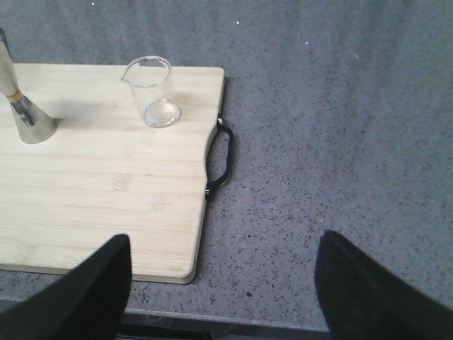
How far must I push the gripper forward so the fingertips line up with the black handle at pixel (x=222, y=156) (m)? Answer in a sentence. Looking down the gripper's axis, the fingertips are behind the black handle at pixel (x=222, y=156) by 0.263m.
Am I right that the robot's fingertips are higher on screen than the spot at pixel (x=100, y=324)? Yes.
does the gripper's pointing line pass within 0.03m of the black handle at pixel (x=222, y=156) no
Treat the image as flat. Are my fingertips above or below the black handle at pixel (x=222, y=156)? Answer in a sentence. The fingertips appear below the black handle at pixel (x=222, y=156) in the image.
